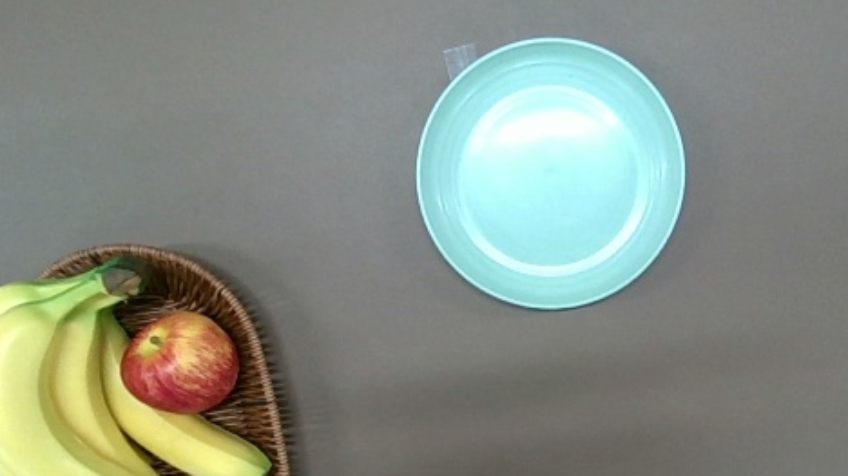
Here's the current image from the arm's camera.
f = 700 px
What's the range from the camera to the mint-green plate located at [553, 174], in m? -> Around 0.53 meters.
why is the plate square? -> The plate isn't square, it's round.
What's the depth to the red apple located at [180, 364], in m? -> Around 0.49 meters.
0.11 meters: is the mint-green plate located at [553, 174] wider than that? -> Yes.
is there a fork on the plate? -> No, the plate is empty.
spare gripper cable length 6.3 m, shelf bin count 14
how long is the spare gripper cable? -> The spare gripper cable is 6.3 m long.
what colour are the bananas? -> The bananas are yellow, with some green near the stems.
